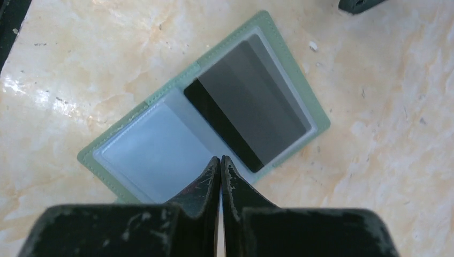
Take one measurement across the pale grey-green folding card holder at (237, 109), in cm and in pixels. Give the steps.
True span ≈ 16.3 cm
Opposite edges: (123, 201), (298, 66)
Span in pixels = sqrt((298 - 123)^2 + (201 - 66)^2) = 221 px
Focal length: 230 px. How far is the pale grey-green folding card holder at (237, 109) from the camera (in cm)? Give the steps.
Depth = focal length * true span / span in pixels = 230 * 16.3 / 221 = 17.0 cm
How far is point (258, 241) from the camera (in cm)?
3.1
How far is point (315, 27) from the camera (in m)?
0.17
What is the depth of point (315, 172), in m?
0.21
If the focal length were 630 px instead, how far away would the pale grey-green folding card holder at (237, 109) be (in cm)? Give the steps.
Depth = focal length * true span / span in pixels = 630 * 16.3 / 221 = 46.5 cm
